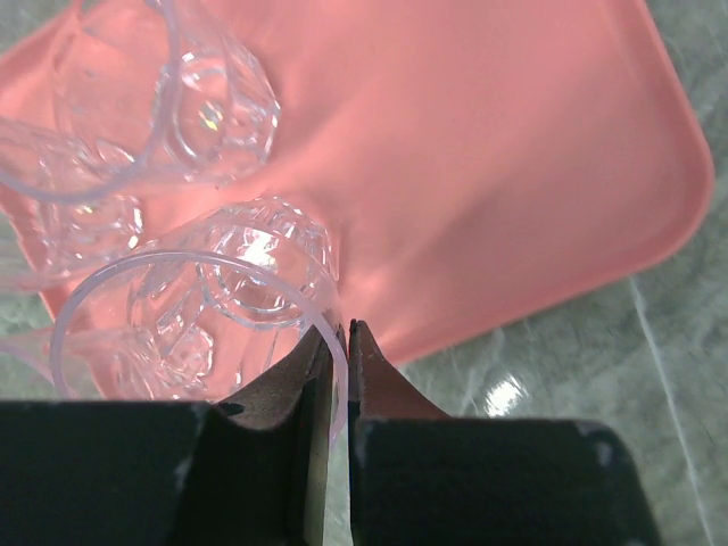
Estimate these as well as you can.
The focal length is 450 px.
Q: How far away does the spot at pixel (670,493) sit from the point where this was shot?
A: 19.4 cm
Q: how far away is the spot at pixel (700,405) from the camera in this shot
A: 18.6 cm
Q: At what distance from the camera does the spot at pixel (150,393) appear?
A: 20.0 cm
